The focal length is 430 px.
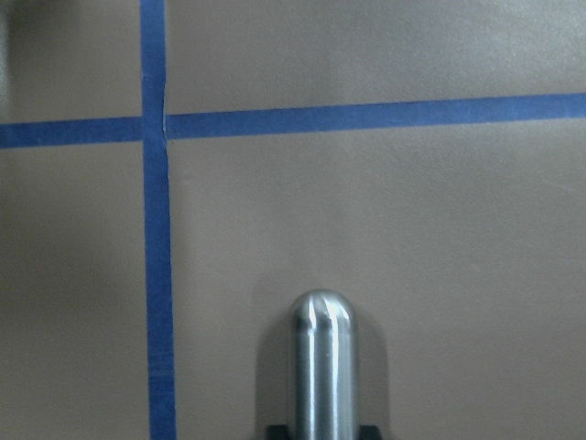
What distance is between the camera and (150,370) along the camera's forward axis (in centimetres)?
15.8

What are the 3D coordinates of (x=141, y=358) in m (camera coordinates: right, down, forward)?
(-0.056, 0.051, 0.158)

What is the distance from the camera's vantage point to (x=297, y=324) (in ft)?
0.493

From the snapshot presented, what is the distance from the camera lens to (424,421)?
15.5 cm

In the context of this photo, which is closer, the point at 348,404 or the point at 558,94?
the point at 348,404

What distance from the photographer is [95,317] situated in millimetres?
159

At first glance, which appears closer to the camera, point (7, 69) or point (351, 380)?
point (351, 380)

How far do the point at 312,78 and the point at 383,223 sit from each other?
6.2 cm

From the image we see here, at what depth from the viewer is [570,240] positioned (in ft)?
0.522

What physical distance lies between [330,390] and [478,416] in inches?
2.32

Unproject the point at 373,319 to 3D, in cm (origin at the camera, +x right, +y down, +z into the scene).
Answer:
(3.0, 3.6, 15.8)

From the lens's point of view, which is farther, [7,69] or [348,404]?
[7,69]

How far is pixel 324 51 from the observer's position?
0.165m

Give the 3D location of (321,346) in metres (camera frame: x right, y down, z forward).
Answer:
(0.010, 0.042, 0.144)

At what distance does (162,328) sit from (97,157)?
0.230ft

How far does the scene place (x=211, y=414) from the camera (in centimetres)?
15.6

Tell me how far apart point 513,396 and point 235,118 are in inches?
5.75

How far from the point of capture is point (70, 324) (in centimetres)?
15.9

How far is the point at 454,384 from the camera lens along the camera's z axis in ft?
0.512

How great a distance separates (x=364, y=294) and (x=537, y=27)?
123mm

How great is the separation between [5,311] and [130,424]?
6.4cm
